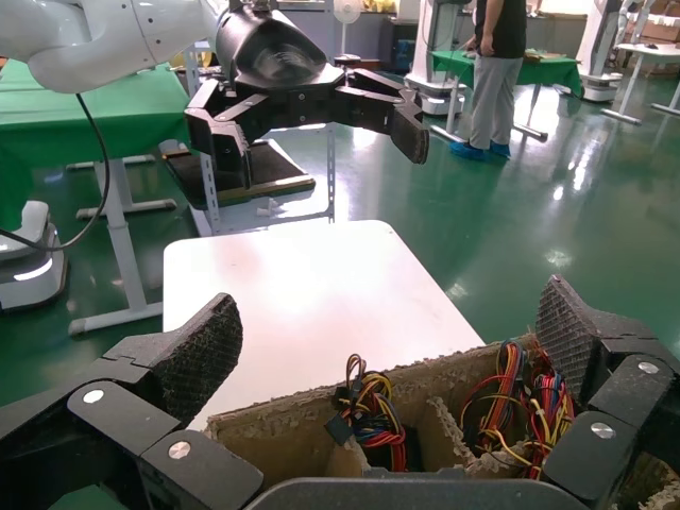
[request] Tell me how far into the scene pixel (378,174) sits, measured from the camera. In metres, please. Use a full sentence.
[reply] In camera coordinates, pixel (378,174) has a depth of 3.10 m.
[request] Give me the depth of pixel (356,401). In metres, please. Use a full sentence.
[reply] The distance from the camera to pixel (356,401) is 0.40 m.
[request] Measure pixel (289,336) to pixel (500,223), straight line. In metres, please. Use a full sentence.
[reply] The distance of pixel (289,336) from pixel (500,223) is about 1.99 m.
[request] Report the depth value at pixel (206,260). In metres, please. Use a full sentence.
[reply] Along the camera's viewing axis, pixel (206,260) is 1.11 m out.
